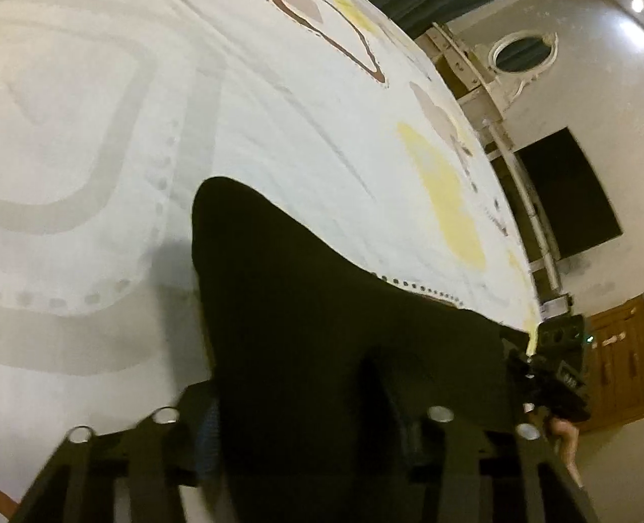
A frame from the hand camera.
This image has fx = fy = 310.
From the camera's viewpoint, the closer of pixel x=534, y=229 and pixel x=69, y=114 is pixel x=69, y=114.
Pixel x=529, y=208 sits 159 cm from the camera.
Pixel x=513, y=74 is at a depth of 197 cm.
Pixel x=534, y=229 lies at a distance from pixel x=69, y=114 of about 204 cm.
